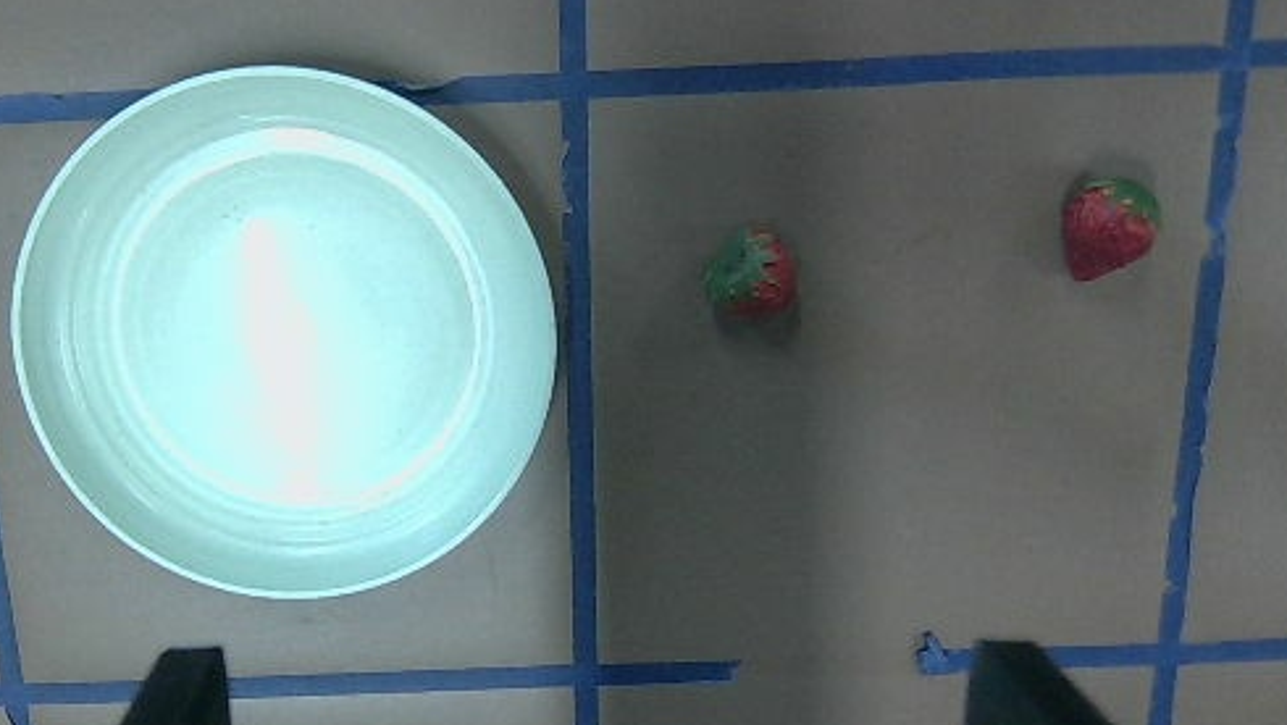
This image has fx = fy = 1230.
Q1. Would a ruler show the plate as wider than 0.44m? Answer yes or no.
A1. no

Q2. Please tell me the depth of the plate as seen from the camera.
A2. 0.462m

